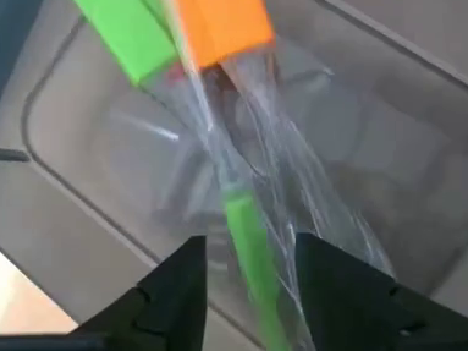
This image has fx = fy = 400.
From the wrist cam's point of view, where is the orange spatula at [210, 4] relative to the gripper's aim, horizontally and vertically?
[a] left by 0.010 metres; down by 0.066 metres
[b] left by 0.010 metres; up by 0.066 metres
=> [b] left by 0.010 metres; up by 0.066 metres
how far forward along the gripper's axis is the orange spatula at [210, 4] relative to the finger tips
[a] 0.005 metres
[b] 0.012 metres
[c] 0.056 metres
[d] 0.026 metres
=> [c] 0.056 metres
